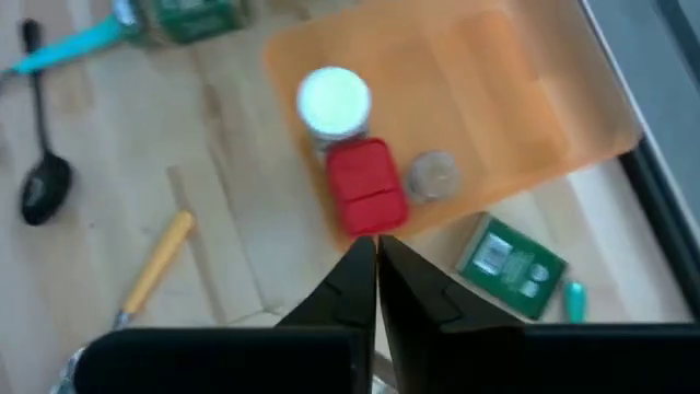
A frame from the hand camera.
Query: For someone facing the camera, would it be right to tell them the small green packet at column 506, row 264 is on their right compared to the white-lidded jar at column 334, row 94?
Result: no
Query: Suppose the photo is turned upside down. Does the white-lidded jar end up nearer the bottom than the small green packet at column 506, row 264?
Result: yes
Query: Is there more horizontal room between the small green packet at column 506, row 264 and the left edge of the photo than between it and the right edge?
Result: yes
